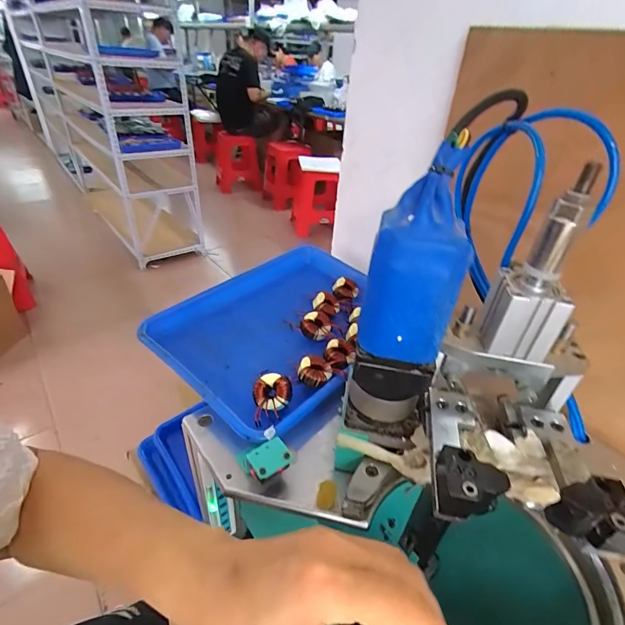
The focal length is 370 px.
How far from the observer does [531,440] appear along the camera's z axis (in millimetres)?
289

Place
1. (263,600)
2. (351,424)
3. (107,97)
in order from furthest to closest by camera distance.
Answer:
(107,97), (351,424), (263,600)

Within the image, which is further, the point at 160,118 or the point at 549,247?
the point at 160,118

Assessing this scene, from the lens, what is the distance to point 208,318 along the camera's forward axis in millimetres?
535

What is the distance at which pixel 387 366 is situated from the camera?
27.9 cm

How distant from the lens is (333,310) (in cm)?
54.9

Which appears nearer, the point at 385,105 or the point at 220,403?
the point at 220,403

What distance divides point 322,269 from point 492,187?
29.3cm

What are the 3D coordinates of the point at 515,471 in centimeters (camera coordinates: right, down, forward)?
(16.4, 12.9, 29.8)

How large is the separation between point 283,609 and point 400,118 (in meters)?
0.678

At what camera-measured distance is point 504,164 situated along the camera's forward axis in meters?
0.396

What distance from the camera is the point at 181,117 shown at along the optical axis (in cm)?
242.7

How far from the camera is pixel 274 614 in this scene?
0.184 m

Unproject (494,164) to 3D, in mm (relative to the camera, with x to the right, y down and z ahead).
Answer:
(195, -159, 396)

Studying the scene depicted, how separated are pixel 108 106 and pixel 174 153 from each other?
38.7 centimetres

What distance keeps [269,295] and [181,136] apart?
2.422 m

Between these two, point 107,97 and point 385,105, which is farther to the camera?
point 107,97

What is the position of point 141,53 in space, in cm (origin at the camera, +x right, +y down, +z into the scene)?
(-93.1, -141.4, 201.0)

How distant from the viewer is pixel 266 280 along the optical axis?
0.608 metres

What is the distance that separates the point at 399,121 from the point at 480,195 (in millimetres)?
287

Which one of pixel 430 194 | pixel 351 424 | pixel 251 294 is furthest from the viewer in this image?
pixel 251 294

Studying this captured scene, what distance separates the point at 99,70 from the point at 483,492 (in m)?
2.549

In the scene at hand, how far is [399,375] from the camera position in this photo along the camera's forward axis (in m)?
0.284
